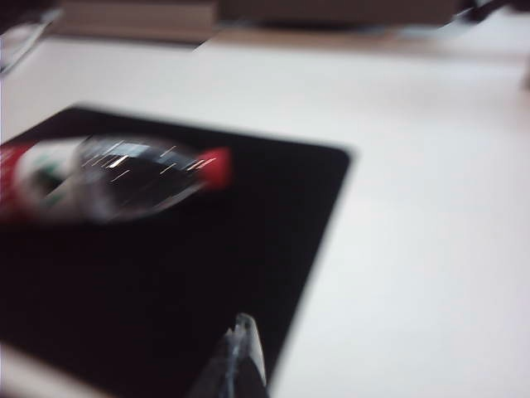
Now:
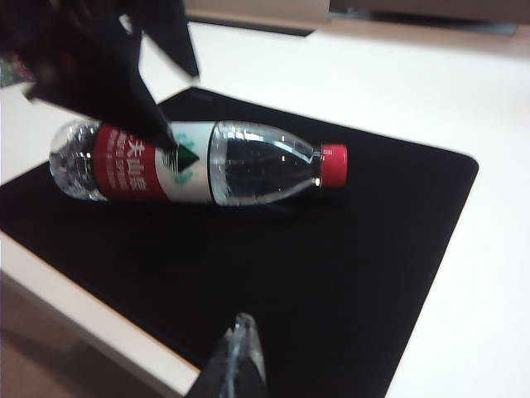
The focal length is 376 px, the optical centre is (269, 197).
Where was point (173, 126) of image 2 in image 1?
[36, 147]
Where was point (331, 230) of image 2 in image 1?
[213, 232]
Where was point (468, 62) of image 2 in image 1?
[343, 64]
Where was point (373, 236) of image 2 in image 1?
[252, 232]
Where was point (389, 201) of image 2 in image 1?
[268, 197]
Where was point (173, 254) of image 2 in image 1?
[46, 278]
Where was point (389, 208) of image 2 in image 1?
[268, 204]
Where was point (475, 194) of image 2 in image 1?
[344, 182]
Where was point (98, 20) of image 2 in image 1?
out of view
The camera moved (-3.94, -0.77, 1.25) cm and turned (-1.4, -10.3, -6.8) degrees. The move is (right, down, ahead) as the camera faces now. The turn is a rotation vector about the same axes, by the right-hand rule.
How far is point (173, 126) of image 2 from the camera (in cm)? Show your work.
In image 1: (36, 147)
Lens distortion: small
Without the rotation = (36, 147) rotated by (1.4, 10.3, 6.8) degrees = (127, 121)
Disparity in x = 127 - 173 = -46 px
Pixels from centre = 127 - 269 = -142 px
Depth = (focal length * move right - pixels from centre * move ahead) / disparity = (376 * (-3.94) - (-142) * 1.25) / (-46) = (-1481.44 - (-177.5)) / (-46) = -1303.94 / (-46) = 28.3 cm
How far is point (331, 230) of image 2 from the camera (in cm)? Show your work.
In image 1: (213, 232)
Lens distortion: small
Without the rotation = (213, 232) rotated by (1.4, 10.3, 6.8) degrees = (278, 220)
Disparity in x = 278 - 331 = -53 px
Pixels from centre = 278 - 269 = 9 px
Depth = (focal length * move right - pixels from centre * move ahead) / disparity = (376 * (-3.94) - 9 * 1.25) / (-53) = (-1481.44 - 11.25) / (-53) = -1492.69 / (-53) = 28.2 cm
